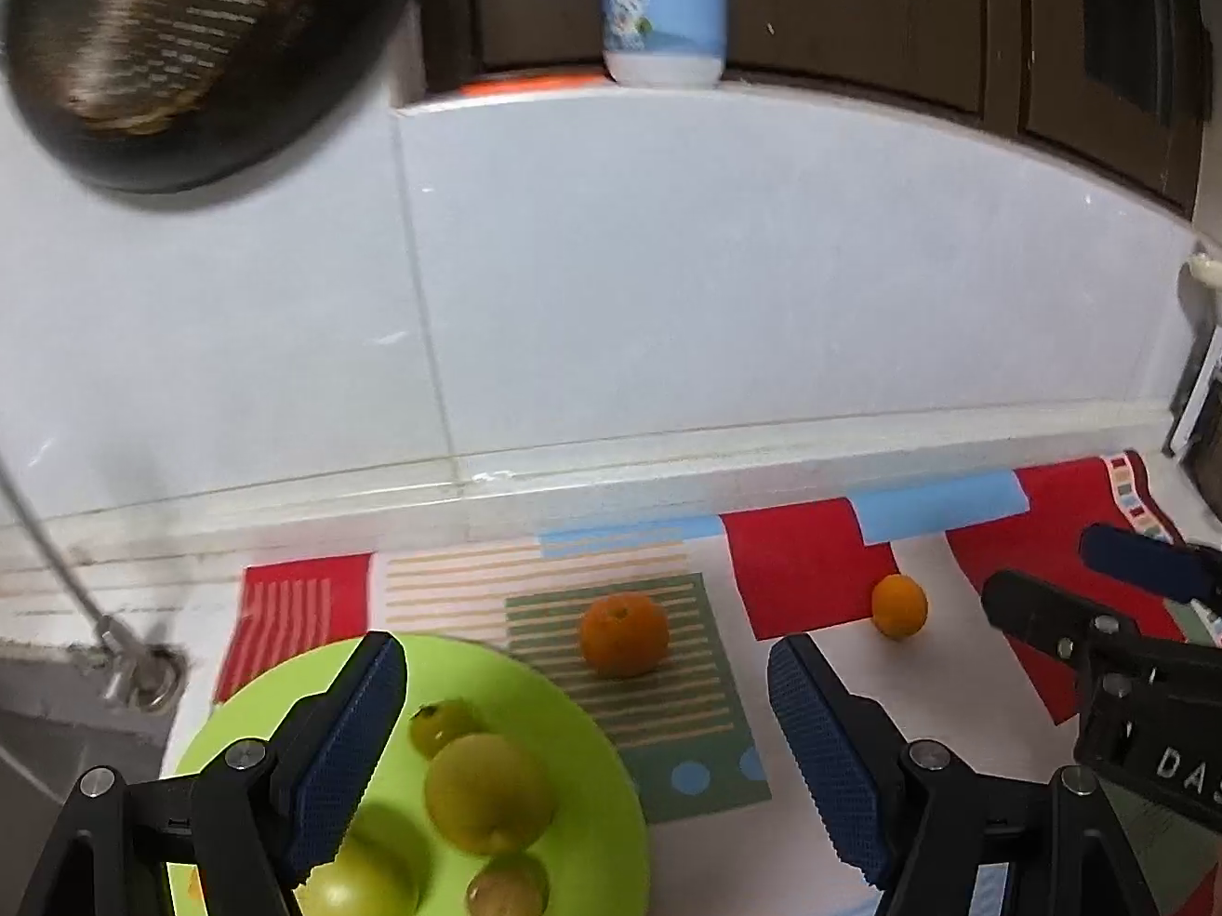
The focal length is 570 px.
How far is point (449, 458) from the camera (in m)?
0.314
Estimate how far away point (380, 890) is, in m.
0.152
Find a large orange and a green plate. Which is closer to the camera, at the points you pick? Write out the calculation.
Large orange: at (621, 631), depth ~ 25.5 cm
Green plate: at (595, 829), depth ~ 19.4 cm
Depths: 19.4 < 25.5
Closer to the camera: green plate
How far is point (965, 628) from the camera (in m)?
0.269
